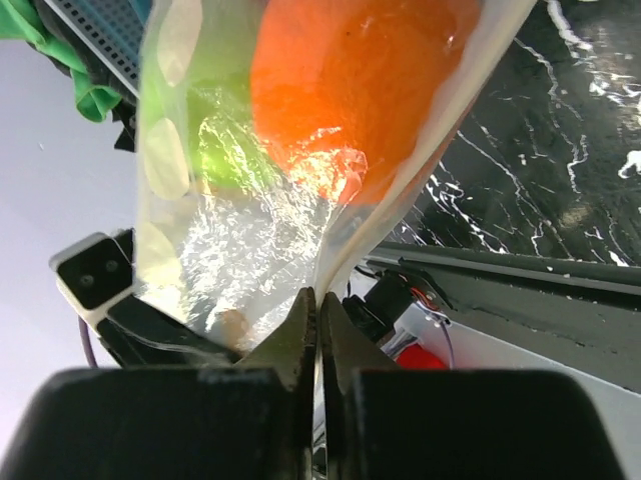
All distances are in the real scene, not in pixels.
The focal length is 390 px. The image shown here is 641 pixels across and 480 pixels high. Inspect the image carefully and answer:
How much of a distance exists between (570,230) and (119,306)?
0.30 meters

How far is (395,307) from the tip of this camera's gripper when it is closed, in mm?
462

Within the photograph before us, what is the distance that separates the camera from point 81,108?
1.836 feet

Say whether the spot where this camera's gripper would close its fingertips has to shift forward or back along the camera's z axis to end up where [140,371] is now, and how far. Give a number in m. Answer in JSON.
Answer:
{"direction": "back", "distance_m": 0.115}

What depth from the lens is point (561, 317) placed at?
13.42 inches

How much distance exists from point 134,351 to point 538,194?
10.91 inches

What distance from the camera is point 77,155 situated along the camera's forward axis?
2.424 feet

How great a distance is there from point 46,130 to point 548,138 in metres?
0.83

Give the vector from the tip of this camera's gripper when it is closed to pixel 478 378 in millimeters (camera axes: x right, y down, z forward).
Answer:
(15, -8, -116)

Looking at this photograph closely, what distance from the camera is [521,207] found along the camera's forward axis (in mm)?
274

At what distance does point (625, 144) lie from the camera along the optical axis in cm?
18.1

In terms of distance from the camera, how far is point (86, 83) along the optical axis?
53.5 centimetres

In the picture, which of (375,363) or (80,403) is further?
(375,363)

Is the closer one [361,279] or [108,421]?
[108,421]

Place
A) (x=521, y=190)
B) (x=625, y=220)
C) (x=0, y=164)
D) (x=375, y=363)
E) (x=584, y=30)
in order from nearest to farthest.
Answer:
1. (x=375, y=363)
2. (x=584, y=30)
3. (x=625, y=220)
4. (x=521, y=190)
5. (x=0, y=164)

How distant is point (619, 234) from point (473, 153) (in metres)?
0.10

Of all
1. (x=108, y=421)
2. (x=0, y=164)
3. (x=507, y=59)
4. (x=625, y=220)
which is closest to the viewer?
(x=108, y=421)

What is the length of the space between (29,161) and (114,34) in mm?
387

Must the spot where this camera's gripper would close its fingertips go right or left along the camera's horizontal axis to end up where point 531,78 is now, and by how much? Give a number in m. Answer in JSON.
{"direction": "right", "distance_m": 0.104}

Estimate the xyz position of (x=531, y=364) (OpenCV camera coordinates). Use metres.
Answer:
(0.255, 0.149, 0.480)

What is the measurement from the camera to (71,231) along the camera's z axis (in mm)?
745

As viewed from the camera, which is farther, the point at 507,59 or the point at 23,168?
the point at 23,168

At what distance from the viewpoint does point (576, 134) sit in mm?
196

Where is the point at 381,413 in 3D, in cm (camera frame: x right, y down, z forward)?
(0.5, 1.4, 3.2)

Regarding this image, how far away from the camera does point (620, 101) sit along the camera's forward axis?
0.17 metres

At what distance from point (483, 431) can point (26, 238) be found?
89.4cm

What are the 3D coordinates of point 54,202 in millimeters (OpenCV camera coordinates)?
(-509, -79, 732)
